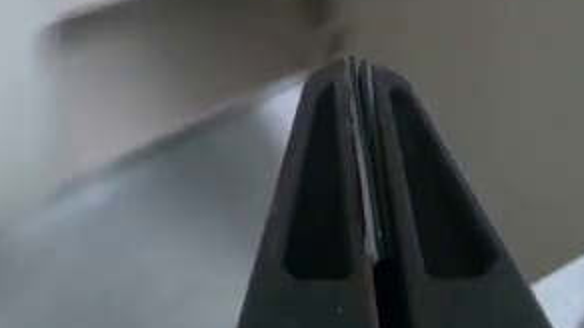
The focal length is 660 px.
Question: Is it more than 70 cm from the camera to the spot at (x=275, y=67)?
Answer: yes

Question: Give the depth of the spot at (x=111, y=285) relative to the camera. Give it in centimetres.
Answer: 81 cm

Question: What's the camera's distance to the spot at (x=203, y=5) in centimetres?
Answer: 90 cm

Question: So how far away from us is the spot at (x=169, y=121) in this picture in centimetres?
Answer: 80 cm

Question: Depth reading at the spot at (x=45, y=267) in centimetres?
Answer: 80 cm

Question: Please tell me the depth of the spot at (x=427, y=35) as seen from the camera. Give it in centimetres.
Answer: 70 cm

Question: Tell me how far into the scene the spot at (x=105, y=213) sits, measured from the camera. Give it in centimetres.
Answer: 85 cm

